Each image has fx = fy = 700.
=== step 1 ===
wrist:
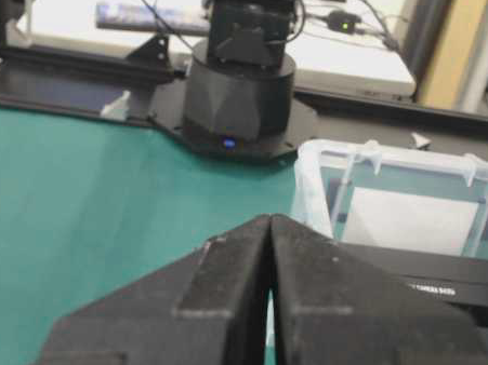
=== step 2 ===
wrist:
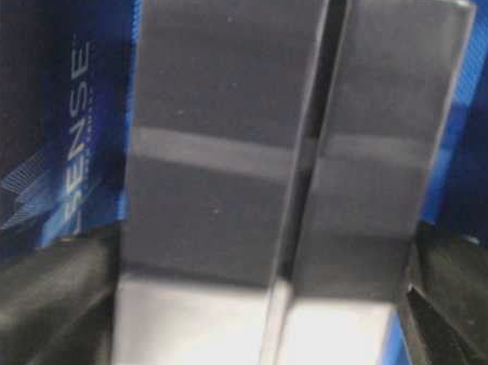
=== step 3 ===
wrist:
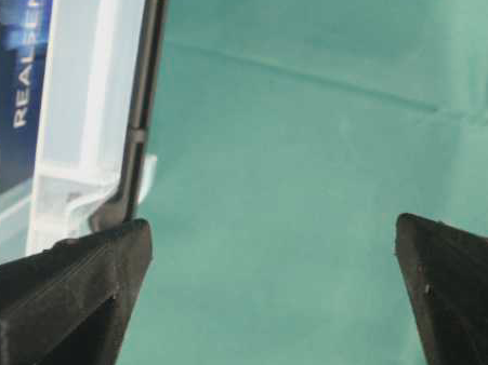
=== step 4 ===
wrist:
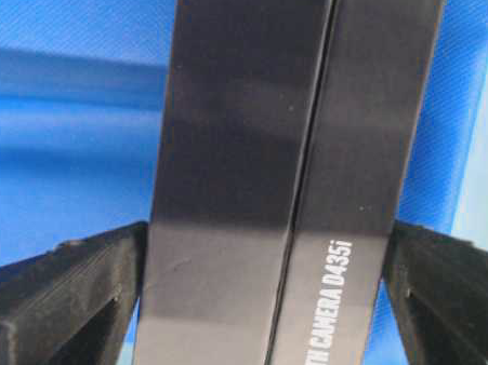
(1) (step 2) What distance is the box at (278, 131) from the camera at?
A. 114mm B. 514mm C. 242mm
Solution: A
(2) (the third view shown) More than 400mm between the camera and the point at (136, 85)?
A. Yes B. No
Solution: B
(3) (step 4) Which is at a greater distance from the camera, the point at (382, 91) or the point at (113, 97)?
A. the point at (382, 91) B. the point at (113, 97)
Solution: B
